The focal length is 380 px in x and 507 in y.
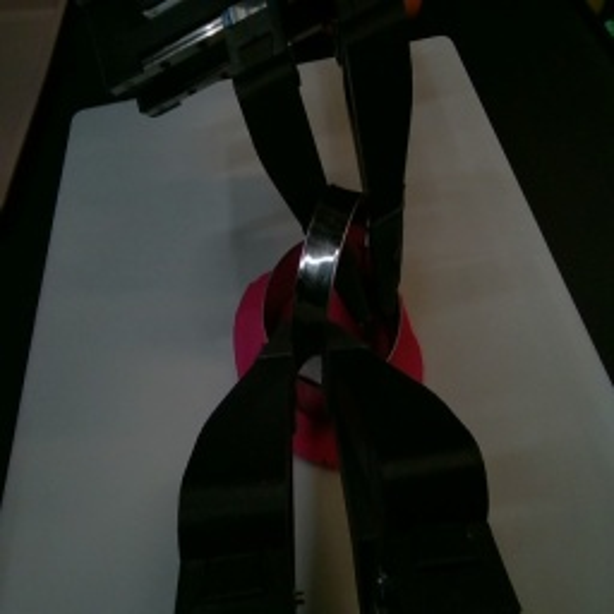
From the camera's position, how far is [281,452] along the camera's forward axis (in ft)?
0.264

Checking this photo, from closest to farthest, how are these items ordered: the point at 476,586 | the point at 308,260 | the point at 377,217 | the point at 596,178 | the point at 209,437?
1. the point at 476,586
2. the point at 209,437
3. the point at 308,260
4. the point at 377,217
5. the point at 596,178

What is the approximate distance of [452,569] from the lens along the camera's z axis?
0.067 metres

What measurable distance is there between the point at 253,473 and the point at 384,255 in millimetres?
100

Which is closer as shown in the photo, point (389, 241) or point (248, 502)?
point (248, 502)

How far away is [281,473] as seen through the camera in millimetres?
74

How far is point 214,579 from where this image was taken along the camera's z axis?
0.221 ft

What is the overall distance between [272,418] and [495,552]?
0.170 ft

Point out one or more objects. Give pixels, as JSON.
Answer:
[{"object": "dough", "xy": [250, 322]}]

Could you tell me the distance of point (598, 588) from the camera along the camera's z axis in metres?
0.143

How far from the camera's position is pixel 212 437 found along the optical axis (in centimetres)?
8.6

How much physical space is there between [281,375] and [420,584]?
0.193ft

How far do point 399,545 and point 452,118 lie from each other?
21.9 centimetres

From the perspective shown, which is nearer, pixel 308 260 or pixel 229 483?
pixel 229 483

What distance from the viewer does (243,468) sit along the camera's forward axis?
0.076 m

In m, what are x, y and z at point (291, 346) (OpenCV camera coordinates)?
(-0.005, 0.009, 0.116)

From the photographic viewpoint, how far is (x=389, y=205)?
0.151 m

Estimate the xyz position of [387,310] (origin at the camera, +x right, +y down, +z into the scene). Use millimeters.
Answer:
(34, 1, 158)
